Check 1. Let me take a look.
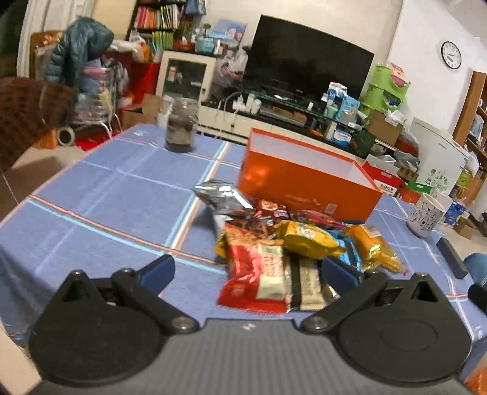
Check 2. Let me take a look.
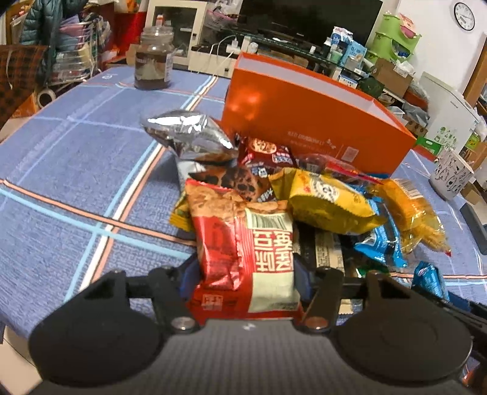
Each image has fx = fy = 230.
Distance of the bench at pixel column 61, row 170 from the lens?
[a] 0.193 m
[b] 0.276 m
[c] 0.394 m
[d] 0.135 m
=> a
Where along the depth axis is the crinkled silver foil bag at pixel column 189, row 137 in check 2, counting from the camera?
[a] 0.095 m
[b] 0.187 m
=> b
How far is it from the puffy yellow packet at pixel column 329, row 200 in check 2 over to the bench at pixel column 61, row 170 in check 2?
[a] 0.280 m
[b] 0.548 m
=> a
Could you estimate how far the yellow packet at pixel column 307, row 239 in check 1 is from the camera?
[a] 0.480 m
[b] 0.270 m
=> b
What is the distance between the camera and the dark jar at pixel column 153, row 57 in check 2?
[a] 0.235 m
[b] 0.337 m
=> b
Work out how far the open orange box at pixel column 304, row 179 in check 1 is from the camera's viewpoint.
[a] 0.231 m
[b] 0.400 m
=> b
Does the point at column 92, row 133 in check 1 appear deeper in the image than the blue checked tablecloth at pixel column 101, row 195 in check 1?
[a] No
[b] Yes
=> b
